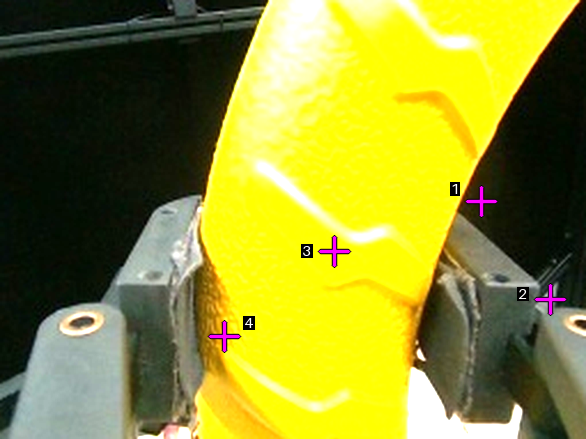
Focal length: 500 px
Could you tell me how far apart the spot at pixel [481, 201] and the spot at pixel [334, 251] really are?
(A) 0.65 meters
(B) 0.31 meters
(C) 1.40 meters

C

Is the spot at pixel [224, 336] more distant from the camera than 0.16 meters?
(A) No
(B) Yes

A

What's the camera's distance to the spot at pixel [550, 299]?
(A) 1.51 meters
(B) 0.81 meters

A

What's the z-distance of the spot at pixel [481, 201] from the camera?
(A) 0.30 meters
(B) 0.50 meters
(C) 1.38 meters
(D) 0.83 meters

C

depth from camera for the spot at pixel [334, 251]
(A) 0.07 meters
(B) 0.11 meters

A

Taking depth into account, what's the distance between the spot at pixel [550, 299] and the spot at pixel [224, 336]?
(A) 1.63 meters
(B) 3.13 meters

A

